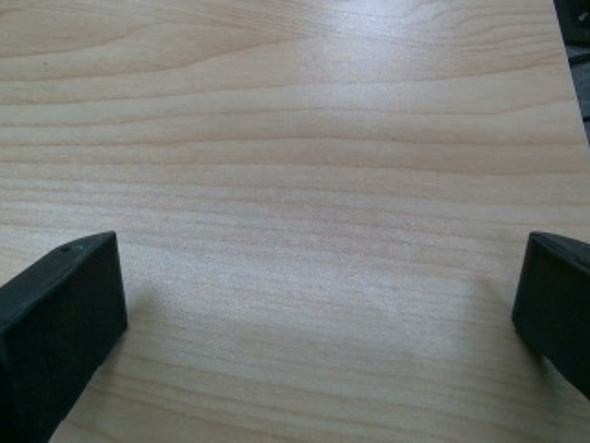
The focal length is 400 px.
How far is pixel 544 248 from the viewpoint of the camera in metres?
0.084

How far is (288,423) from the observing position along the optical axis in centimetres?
11.2

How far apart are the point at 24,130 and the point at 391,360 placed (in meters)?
0.158

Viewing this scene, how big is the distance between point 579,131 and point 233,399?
154 millimetres

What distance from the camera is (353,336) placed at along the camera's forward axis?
0.398 feet

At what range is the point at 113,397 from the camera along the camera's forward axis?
0.114 metres

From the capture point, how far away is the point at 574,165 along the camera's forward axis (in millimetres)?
145

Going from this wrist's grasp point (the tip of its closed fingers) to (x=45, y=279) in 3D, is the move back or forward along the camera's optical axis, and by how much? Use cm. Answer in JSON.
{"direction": "back", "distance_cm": 4.4}

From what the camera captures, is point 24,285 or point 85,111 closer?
point 24,285

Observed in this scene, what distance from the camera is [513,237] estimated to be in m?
0.134

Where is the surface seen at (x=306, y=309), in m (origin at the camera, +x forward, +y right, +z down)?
(0.125, 0.004, 0.027)

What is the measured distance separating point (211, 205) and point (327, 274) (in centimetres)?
4.6

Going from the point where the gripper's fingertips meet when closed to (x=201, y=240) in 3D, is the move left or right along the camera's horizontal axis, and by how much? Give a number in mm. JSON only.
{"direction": "left", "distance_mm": 37}

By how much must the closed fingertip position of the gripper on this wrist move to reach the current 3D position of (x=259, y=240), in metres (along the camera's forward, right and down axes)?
(0.021, -0.018, 0.000)

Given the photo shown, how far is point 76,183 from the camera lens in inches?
5.61

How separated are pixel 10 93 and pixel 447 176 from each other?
175 millimetres

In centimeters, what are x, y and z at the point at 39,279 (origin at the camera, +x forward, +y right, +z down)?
(6.9, -4.5, 1.0)

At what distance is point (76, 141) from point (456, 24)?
0.164m

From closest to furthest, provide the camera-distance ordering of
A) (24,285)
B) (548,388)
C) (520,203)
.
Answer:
(24,285) < (548,388) < (520,203)

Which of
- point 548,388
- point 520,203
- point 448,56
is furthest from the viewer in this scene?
point 448,56

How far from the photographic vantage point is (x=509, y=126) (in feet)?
0.496

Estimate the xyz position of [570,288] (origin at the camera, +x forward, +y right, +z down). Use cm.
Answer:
(7.8, 5.3, 1.3)

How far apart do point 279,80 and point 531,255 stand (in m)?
0.113

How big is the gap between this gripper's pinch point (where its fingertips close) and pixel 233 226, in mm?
36

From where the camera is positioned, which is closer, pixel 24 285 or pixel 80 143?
pixel 24 285

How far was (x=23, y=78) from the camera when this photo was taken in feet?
0.537

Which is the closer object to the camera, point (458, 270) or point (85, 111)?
point (458, 270)
